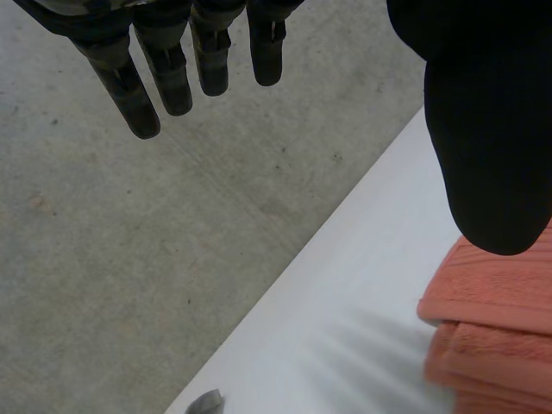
Input: farther from camera: the surface at (309, 275) or the surface at (403, 214)?
Output: The surface at (309, 275)
Input: Depth to the surface at (40, 344), please. I need it in inches.
Output: 21.7 in
Input: Could you check which is nearer to the camera, the surface at (57, 189) or the surface at (397, 379)?
Output: The surface at (397, 379)
